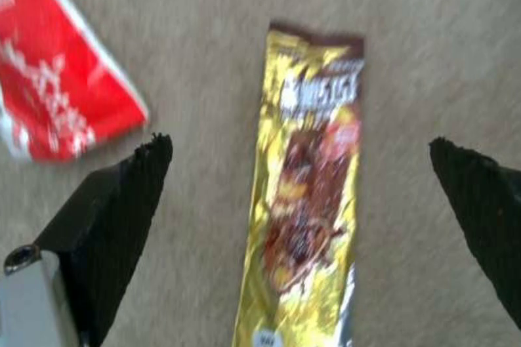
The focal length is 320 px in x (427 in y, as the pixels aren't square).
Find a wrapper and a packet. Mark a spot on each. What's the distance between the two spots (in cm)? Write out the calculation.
Wrapper: pixel (47, 94), depth ≈ 23.0 cm
Packet: pixel (310, 193), depth ≈ 22.3 cm
Gap in the image plane ≈ 19.7 cm
Depth gap = 23.0 − 22.3 = 0.7 cm
Straight-line distance = √(gap in the image plane² + depth gap²) = √(19.7² + 0.7²) = 19.7 cm
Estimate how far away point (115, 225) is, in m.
0.081
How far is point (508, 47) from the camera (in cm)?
24.4
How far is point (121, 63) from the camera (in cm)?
26.9
